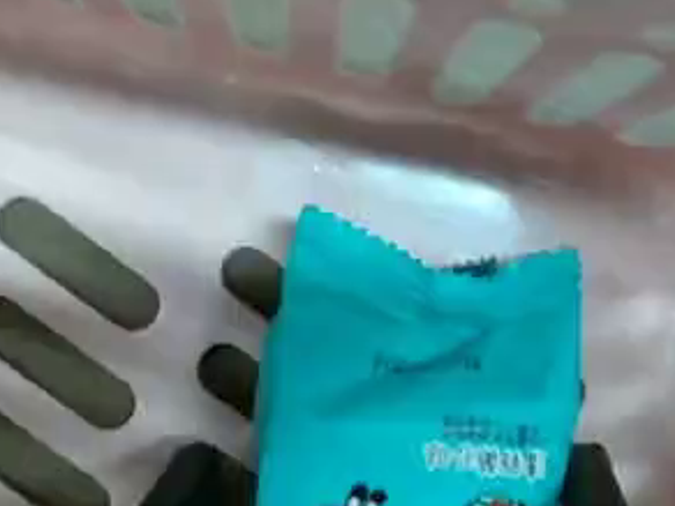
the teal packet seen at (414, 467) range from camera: 138 mm.
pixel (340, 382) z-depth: 140 mm.
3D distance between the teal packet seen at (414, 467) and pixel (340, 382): 17 mm.
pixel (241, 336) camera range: 171 mm.
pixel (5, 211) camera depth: 169 mm.
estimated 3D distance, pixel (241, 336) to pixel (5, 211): 48 mm.
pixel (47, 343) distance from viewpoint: 170 mm.
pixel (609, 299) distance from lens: 173 mm.
